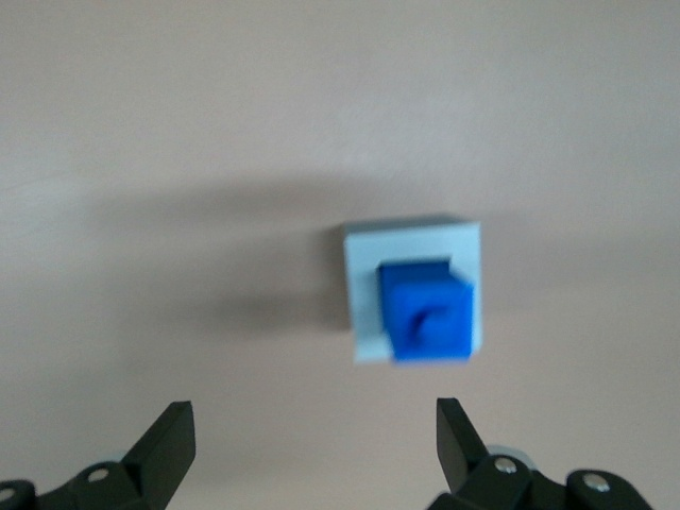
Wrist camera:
Operator: Can you tell if the spot at (562,49) is more than 6 in away from the camera? (yes/no)
Robot: yes
Operator: The spot at (395,393): how much farther than the spot at (186,58)?
Robot: 2.5 in
Operator: depth of the spot at (63,482)
Robot: 15.5 in
